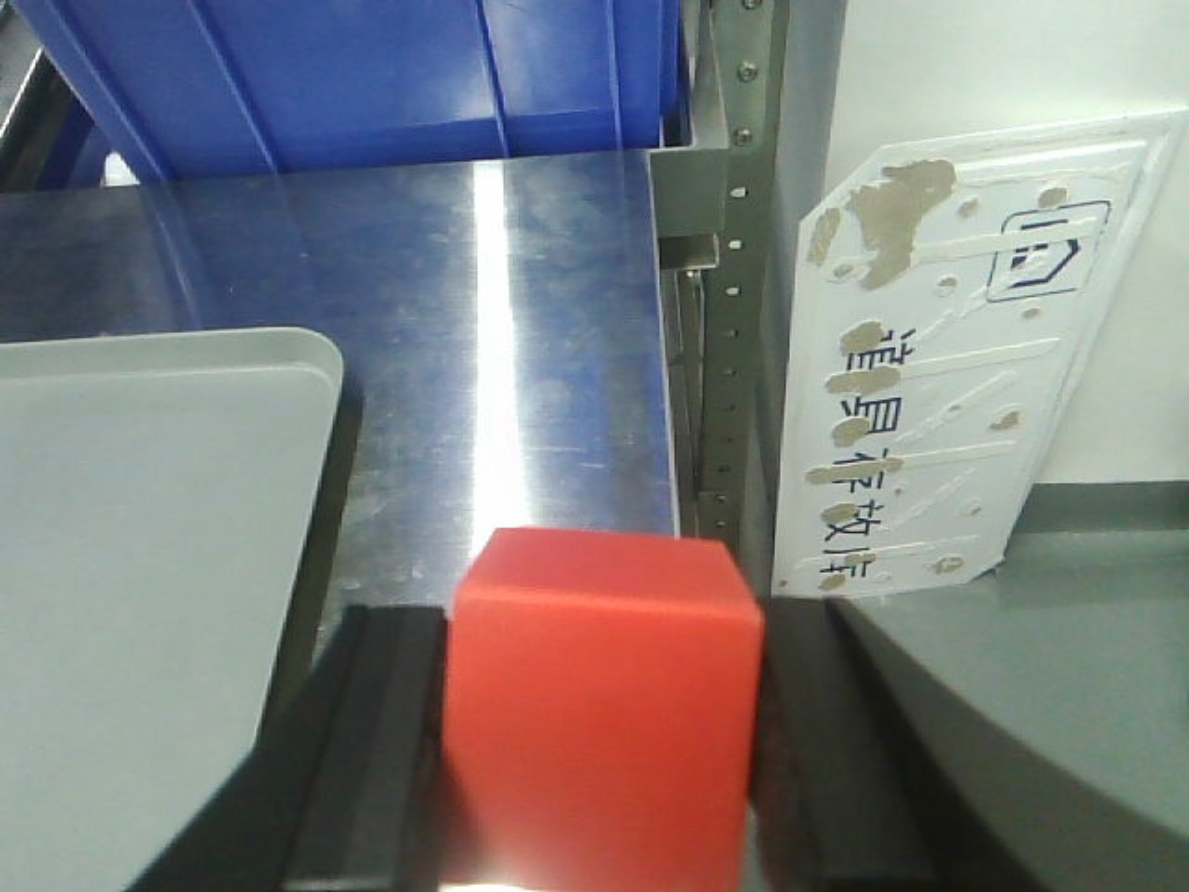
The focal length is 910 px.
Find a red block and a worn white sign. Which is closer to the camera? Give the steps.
Red block: at (606, 716), depth ≈ 9.4 cm
Worn white sign: at (946, 374), depth ≈ 91.7 cm
Depths: 9.4 < 91.7
Closer: red block
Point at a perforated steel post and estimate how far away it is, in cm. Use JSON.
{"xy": [745, 281], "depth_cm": 75.7}
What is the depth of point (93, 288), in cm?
46.6
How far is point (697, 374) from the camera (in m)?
0.859
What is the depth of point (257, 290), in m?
0.455
